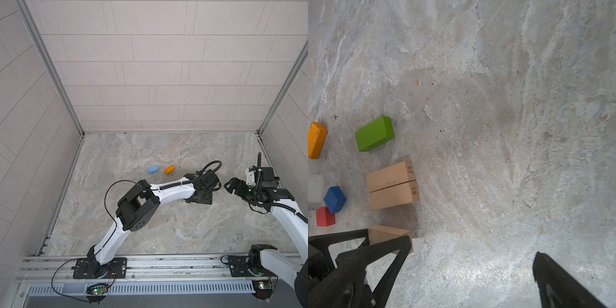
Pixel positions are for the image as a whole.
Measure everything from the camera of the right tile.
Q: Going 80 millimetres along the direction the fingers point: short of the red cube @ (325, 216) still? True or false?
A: true
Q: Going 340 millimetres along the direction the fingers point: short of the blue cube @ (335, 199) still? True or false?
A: false
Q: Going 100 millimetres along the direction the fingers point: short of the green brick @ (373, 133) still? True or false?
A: true
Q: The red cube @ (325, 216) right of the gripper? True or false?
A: false
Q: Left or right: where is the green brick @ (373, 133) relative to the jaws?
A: left
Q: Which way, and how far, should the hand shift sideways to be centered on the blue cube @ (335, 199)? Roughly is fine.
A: 7 inches to the left
